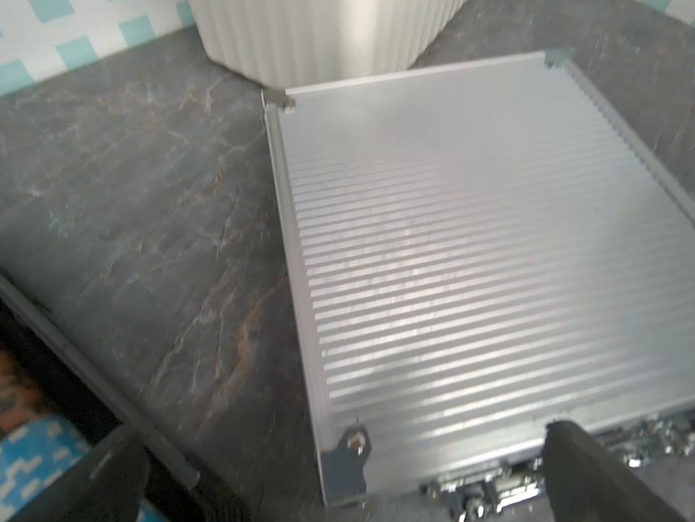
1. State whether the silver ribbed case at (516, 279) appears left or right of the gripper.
right
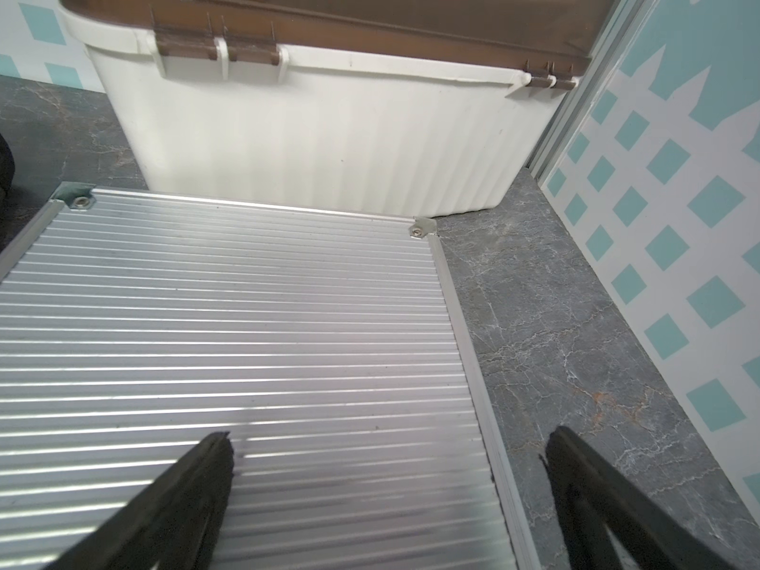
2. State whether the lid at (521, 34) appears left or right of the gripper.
right
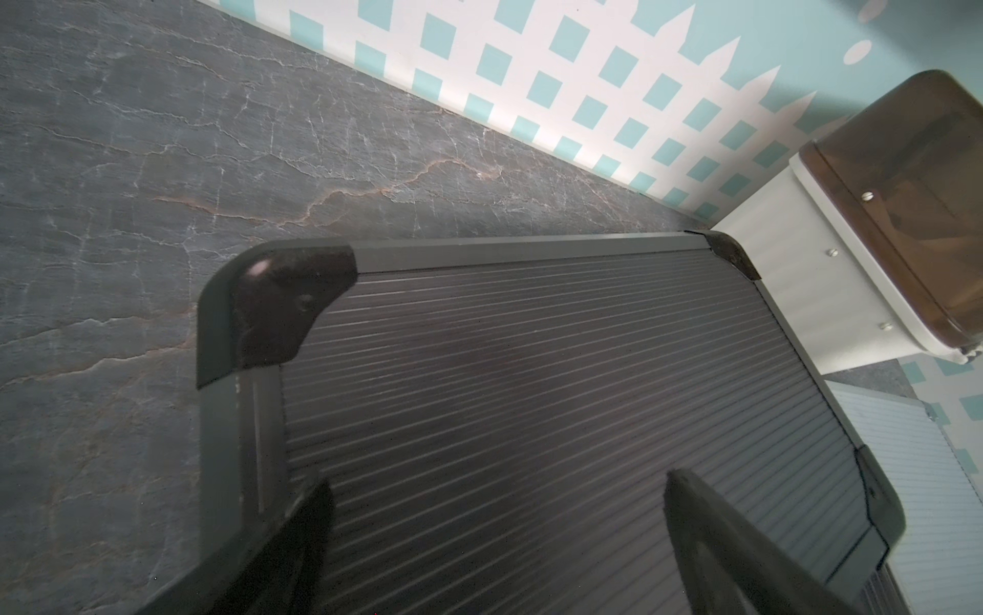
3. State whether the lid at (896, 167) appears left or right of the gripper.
right
